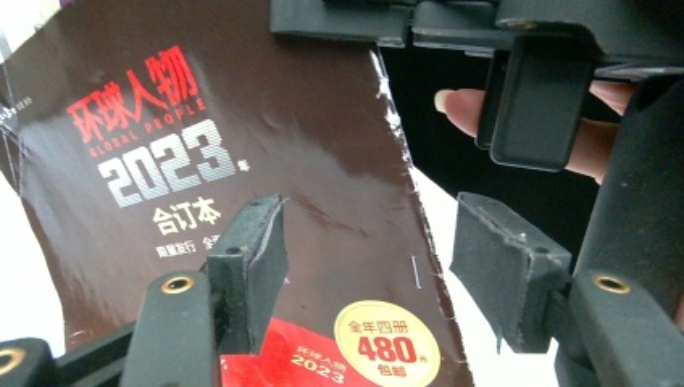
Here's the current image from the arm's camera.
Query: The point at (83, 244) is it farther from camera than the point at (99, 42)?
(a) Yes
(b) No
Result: a
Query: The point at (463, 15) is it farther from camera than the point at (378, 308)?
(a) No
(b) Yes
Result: a
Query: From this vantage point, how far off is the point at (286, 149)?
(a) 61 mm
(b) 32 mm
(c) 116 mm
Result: c
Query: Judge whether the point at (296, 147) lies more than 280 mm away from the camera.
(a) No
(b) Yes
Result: a
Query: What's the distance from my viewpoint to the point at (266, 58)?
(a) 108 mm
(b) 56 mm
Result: a
